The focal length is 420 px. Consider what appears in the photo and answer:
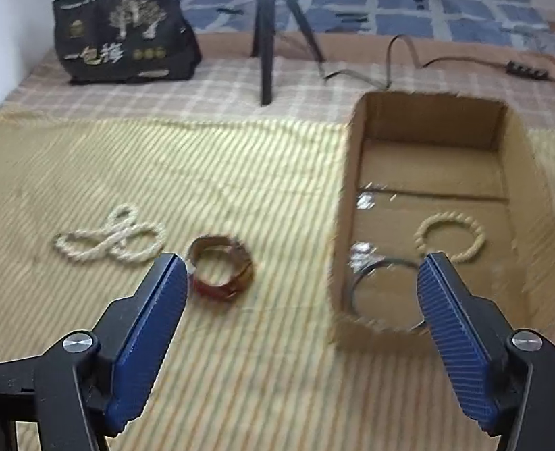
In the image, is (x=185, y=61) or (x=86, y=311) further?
(x=185, y=61)

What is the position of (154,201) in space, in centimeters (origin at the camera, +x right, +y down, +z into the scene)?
(-12.8, -2.2, 42.2)

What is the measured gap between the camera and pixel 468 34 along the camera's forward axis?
0.644 m

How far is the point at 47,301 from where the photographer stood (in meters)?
0.353

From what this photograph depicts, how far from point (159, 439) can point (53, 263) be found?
0.695ft

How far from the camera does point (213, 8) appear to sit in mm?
806

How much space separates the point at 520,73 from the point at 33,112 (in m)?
0.756

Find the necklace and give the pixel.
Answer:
(112, 237)

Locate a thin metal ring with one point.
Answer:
(382, 289)

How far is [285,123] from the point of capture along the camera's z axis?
475 millimetres

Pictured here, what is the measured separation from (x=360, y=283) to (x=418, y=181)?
0.132 metres

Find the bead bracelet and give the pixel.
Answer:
(451, 237)

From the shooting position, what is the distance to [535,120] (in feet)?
1.471

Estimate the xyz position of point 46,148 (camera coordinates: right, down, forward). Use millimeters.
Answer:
(-317, -92, 498)

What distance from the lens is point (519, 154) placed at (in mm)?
350

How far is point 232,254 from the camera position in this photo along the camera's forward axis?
366 mm

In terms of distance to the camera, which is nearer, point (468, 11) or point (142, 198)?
point (142, 198)

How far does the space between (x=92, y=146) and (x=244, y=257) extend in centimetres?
28.4

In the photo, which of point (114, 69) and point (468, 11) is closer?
point (114, 69)

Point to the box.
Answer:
[345,242]

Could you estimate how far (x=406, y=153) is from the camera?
1.388 feet
